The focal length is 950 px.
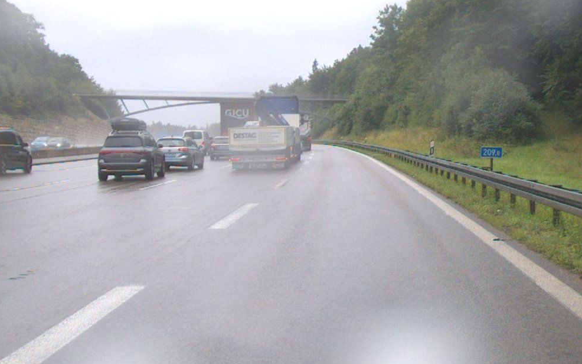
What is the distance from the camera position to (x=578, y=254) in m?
11.0

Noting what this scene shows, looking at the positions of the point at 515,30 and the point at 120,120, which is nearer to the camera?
the point at 120,120

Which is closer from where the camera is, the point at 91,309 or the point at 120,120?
the point at 91,309

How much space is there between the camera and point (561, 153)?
48.9m

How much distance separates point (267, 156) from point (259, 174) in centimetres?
821

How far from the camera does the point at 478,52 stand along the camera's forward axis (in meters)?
67.3

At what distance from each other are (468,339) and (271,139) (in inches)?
1401

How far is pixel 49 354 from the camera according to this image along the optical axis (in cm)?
698

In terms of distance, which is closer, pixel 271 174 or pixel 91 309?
pixel 91 309

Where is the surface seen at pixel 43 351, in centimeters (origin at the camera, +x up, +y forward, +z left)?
(-113, 703, 174)

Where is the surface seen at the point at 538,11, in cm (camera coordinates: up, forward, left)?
(1121, 6420, -1706)

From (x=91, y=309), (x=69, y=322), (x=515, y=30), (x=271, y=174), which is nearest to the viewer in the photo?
(x=69, y=322)

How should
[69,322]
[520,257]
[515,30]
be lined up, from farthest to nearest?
[515,30] > [520,257] > [69,322]

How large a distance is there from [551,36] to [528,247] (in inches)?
1955

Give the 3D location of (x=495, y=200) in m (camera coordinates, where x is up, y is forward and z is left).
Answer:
(-0.38, 20.54, -4.46)

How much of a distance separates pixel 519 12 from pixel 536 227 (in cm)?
5833

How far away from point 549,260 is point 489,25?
6113 centimetres

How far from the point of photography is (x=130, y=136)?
33.5 meters

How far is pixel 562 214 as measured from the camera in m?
14.3

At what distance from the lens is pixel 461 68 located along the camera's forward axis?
68.9 meters

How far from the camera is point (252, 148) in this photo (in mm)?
42738

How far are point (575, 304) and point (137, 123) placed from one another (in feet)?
85.7

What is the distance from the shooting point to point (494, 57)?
7657 centimetres
